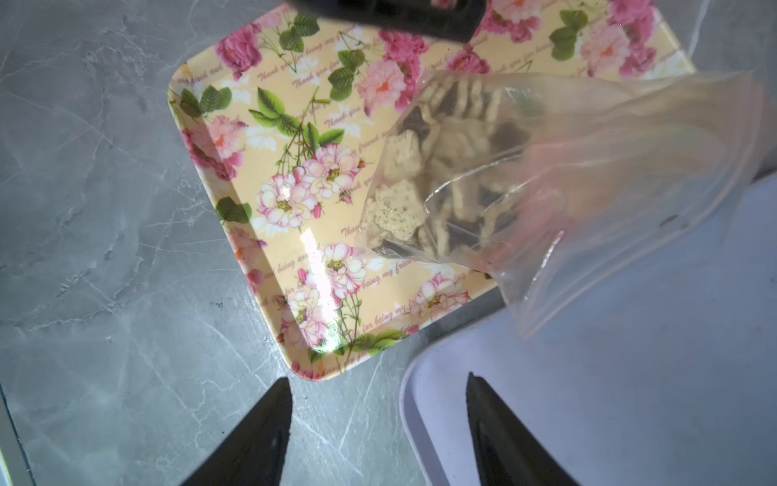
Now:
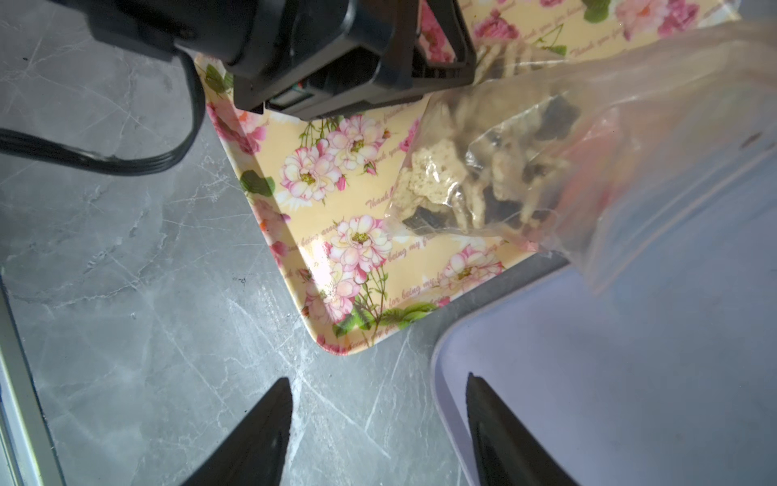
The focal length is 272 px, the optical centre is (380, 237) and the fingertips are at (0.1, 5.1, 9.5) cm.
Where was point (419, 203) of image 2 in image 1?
[384, 237]
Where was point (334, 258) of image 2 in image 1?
[309, 285]
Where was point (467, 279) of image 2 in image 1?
[435, 307]
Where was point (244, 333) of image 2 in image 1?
[221, 357]
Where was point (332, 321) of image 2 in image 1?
[308, 346]
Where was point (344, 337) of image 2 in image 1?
[319, 362]
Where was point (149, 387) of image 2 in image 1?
[126, 410]
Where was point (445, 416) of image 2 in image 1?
[413, 437]
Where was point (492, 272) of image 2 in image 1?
[459, 302]
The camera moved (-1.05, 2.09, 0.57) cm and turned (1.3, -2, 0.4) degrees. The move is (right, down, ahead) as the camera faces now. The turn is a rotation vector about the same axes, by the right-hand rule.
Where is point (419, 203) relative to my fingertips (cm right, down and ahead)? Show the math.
Same point in image 1: (384, 237)
Lens distortion: small
Without the rotation = (384, 237) rotated by (-1.3, 2, -0.4) degrees = (394, 243)
Parallax in y = 243 - 203 = 40 px
Pixels from centre = 243 - 237 = 6 px
Depth = (focal length * move down - pixels from centre * move ahead) / parallax = (272 * 2.09 - 6 * 0.57) / 40 = (568.48 - 3.42) / 40 = 565.06 / 40 = 14.1 cm
Right of the camera ≈ 2.0 cm
Down from the camera ≈ -1.6 cm
Offset = (right, down, depth) - fingertips = (2.0, -1.6, 14.1) - (0.1, 5.1, 9.5) = (1.9, -6.7, 4.6) cm
Would closing now pinch that exact spot? no
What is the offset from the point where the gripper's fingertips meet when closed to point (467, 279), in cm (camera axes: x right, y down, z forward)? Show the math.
Same point in image 1: (435, 307)
Lens distortion: small
Without the rotation = (435, 307) rotated by (-1.3, 2, -0.4) degrees = (446, 314)
Parallax in y = 314 - 279 = 35 px
Pixels from centre = 314 - 237 = 77 px
Depth = (focal length * move down - pixels from centre * move ahead) / parallax = (272 * 2.09 - 77 * 0.57) / 35 = (568.48 - 43.89) / 35 = 524.59 / 35 = 15.0 cm
Right of the camera = (x - centre x) * depth / focal length = (467 - 380) * 15.0 / 272 = 4.8 cm
Down from the camera = (y - centre y) * depth / focal length = (279 - 237) * 15.0 / 272 = 2.3 cm
Offset = (right, down, depth) - fingertips = (4.8, 2.3, 15.0) - (0.1, 5.1, 9.5) = (4.7, -2.8, 5.5) cm
Would closing now pinch that exact spot? no
